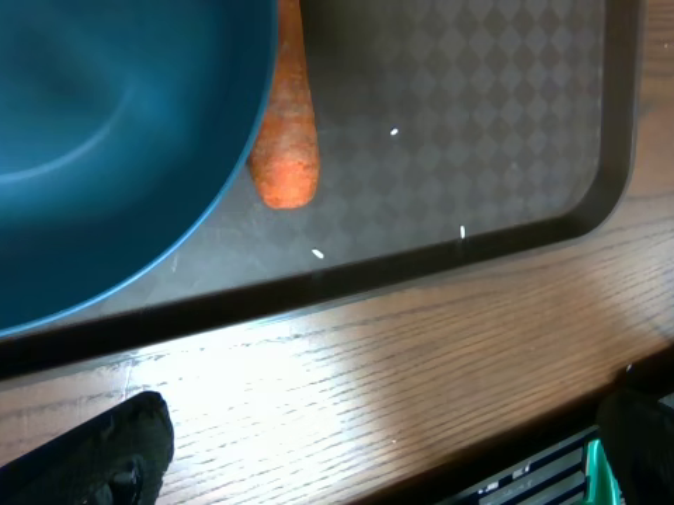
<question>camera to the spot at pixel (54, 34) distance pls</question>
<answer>about 173 mm</answer>
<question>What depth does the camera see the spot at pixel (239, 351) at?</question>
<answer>about 225 mm</answer>
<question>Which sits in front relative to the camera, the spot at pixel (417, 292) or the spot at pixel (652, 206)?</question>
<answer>the spot at pixel (417, 292)</answer>
